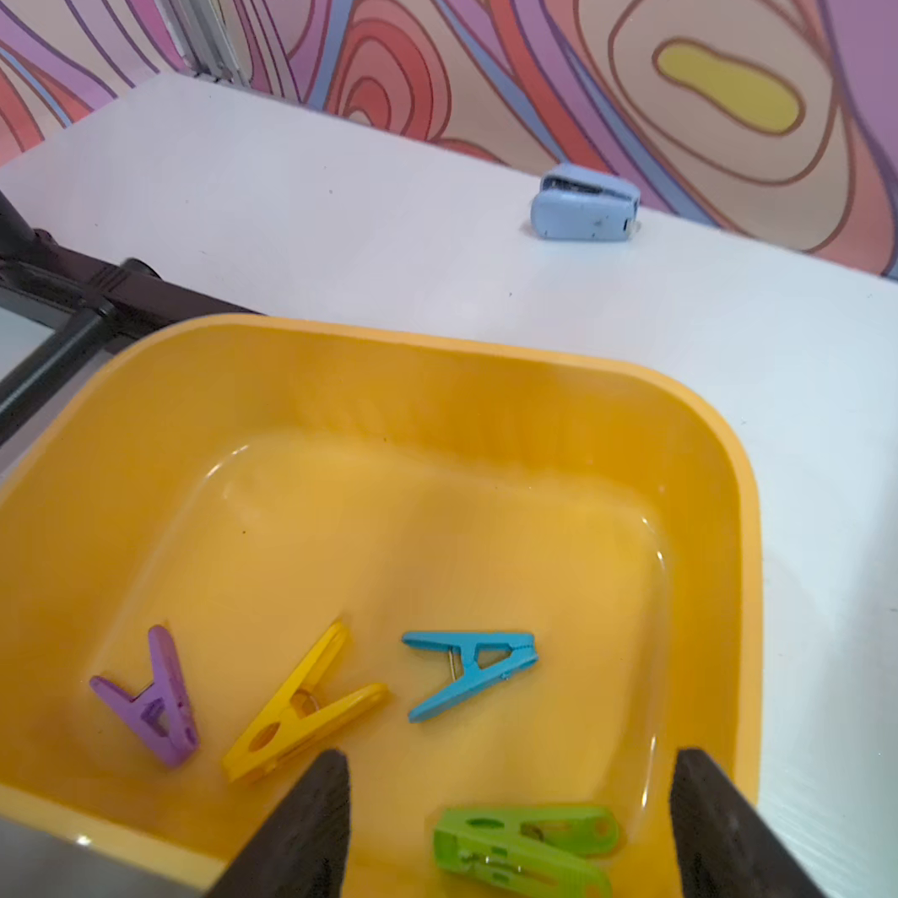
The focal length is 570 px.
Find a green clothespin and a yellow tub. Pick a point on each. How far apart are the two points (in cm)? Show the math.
Green clothespin: at (513, 847), depth: about 16.5 cm
Yellow tub: at (277, 478), depth: about 26.0 cm
Offset in the image plane: about 14.6 cm
Depth offset = 26.0 - 16.5 = 9.5 cm
Distance = sqrt(offset in the image plane^2 + depth offset^2) = sqrt(14.6^2 + 9.5^2) = 17.4 cm
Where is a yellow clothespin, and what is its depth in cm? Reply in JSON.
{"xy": [294, 721], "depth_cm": 19.2}
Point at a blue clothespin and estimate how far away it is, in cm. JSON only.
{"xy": [462, 644], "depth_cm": 20.4}
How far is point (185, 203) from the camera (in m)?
0.404
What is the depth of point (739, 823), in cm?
7.5
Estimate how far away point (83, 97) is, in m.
0.515
